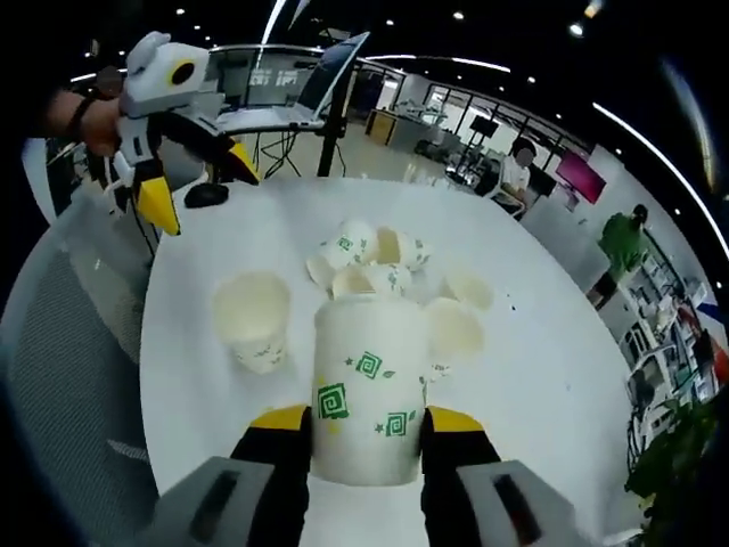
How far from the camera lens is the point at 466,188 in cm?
362.0

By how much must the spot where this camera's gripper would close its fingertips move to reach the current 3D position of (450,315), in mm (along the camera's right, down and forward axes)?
(74, -34, 101)

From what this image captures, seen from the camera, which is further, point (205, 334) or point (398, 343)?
point (205, 334)

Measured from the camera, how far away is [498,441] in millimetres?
223

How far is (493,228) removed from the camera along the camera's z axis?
681 mm

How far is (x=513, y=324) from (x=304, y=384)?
36.8 centimetres

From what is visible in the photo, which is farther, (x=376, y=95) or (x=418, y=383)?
(x=376, y=95)

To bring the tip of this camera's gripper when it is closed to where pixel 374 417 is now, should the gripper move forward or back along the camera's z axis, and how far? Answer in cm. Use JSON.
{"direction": "back", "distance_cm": 4.5}

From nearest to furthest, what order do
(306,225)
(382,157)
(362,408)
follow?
(362,408), (306,225), (382,157)

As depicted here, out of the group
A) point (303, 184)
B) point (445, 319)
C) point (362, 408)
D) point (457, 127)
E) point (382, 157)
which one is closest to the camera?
point (362, 408)

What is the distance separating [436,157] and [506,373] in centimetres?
523.8

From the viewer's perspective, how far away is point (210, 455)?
14.6 cm

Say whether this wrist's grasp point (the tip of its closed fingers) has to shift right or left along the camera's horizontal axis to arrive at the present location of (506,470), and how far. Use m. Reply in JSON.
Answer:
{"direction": "right", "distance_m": 0.030}

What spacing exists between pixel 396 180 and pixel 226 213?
2907mm

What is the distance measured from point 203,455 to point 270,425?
6.15 inches

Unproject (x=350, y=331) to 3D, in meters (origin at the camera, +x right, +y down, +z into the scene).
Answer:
(-0.007, 0.016, 0.102)

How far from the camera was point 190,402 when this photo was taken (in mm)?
171

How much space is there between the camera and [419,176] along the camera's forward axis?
332.1cm

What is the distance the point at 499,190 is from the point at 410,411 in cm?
222.4

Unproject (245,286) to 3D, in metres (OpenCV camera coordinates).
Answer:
(-0.102, -0.006, 0.186)

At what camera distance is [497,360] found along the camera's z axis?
12.25 inches

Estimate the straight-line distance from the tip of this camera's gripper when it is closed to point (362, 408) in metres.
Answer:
0.046

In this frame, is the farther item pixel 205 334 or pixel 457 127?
pixel 457 127

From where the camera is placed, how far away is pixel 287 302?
7.46 inches

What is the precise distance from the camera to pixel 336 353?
0.100m

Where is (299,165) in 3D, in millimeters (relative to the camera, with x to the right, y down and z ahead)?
(-777, -1492, 2438)

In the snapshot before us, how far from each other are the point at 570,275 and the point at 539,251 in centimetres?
19.6
